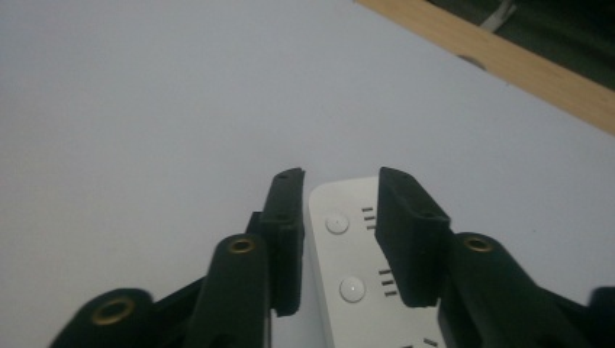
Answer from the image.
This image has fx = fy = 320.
<question>I'd like the distance from the camera to the strip at (348,267). Round it.</question>
<answer>approx. 18 centimetres</answer>
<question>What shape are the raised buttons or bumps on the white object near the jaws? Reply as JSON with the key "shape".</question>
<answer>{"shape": "round"}</answer>
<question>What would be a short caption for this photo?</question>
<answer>Robot gripper over a white object</answer>
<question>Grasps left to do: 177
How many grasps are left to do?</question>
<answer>177 grasps</answer>
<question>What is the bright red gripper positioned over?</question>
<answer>The gripper is black, not bright red, and it is over a white object with rounded corners.</answer>
<question>What distance is there between point (274,192) and the strip at (348,267)? Round it.</question>
<answer>approx. 11 centimetres</answer>
